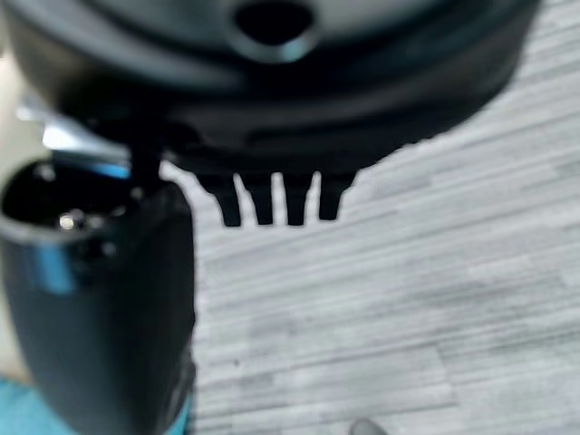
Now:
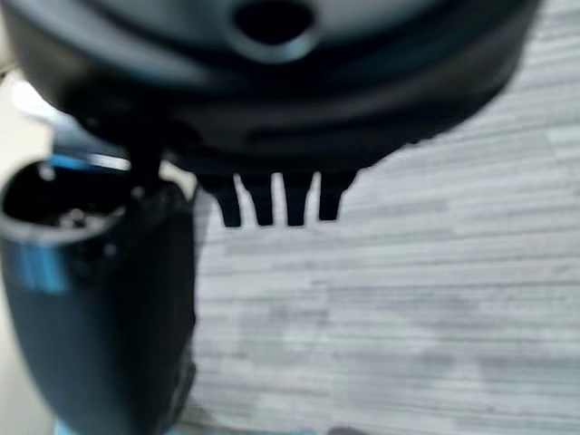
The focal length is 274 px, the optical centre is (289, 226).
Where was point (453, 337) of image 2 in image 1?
[287, 275]
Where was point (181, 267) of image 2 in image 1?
on the gripper
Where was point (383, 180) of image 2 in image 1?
hidden
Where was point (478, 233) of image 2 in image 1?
hidden
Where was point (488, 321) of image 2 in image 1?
[308, 258]
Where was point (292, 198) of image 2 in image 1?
on the gripper
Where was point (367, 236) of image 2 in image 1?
hidden
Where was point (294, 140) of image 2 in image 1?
on the gripper
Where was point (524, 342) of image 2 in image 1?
[328, 267]
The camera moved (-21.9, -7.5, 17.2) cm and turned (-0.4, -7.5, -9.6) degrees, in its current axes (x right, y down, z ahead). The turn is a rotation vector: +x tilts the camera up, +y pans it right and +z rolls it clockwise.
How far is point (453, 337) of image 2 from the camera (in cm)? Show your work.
Same point in image 1: (287, 275)
Lens distortion: small
Without the rotation = (287, 275) rotated by (0.4, 7.5, 9.6) degrees = (315, 275)
Shift in x = 315 - 453 = -138 px
Pixels from centre = 315 - 289 = 26 px
Depth = (focal length × move right - pixels from centre × move ahead) / shift = (274 × (-21.9) - 26 × 17.2) / (-138) = (-6000.6 - 447.2) / (-138) = -6447.8 / (-138) = 46.7 cm
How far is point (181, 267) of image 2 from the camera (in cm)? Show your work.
Same point in image 1: it moves with the camera, so can't triangulate
Depth ≈ 10.4 cm
